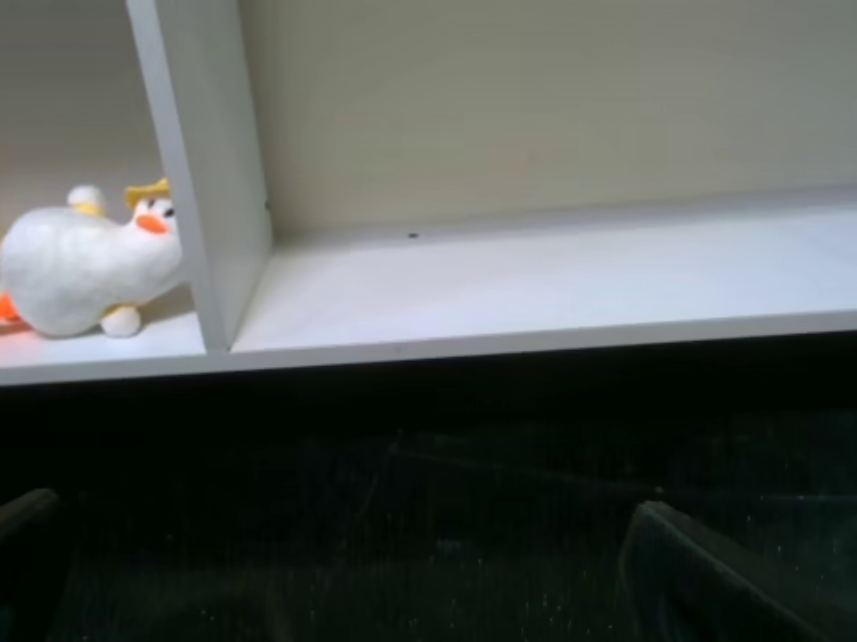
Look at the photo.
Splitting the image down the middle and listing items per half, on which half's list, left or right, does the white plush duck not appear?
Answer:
right
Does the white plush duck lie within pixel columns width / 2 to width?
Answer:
no
